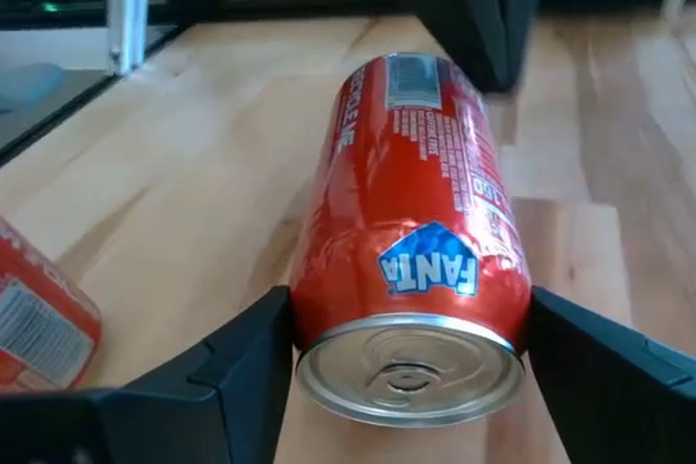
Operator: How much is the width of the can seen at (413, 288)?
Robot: approx. 0.054m
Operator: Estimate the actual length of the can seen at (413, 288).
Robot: approx. 0.116m
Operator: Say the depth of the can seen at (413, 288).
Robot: approx. 0.084m
